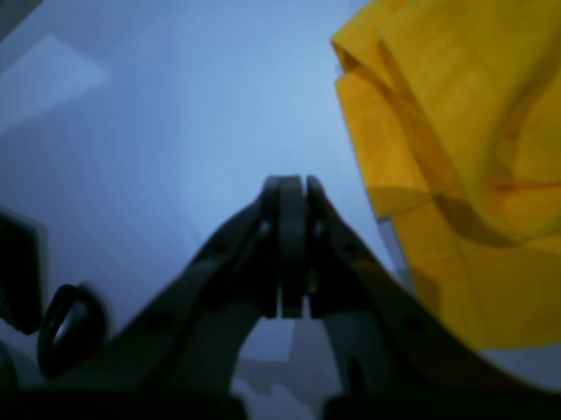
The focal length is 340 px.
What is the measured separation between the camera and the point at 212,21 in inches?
7.80

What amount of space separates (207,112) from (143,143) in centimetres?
6.7

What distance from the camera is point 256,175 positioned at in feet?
0.640

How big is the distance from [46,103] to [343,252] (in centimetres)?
34.2

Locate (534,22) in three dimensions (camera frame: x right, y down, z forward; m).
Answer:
(0.080, -0.059, 0.103)

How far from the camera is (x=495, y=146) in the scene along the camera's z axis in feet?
0.369

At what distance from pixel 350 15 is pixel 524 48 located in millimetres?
78

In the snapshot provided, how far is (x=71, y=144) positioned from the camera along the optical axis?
0.298m

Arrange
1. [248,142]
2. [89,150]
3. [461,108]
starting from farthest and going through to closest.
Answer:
[89,150] > [248,142] > [461,108]

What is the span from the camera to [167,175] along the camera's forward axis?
9.31 inches

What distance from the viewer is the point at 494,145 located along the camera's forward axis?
0.112 meters

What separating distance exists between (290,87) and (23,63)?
11.89 inches

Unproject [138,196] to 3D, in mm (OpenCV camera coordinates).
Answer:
(-107, -10, 257)

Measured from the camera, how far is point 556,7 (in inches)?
3.98

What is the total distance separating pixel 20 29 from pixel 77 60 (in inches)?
4.11

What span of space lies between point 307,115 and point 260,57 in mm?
44

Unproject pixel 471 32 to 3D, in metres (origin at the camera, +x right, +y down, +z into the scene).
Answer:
(0.064, -0.059, 0.110)

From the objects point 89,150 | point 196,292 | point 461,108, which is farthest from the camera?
point 89,150

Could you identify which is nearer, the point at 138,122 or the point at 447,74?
the point at 447,74

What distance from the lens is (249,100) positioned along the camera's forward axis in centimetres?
19.1

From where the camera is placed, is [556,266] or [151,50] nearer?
[556,266]

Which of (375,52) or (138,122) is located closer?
(375,52)

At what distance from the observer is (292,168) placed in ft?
0.596
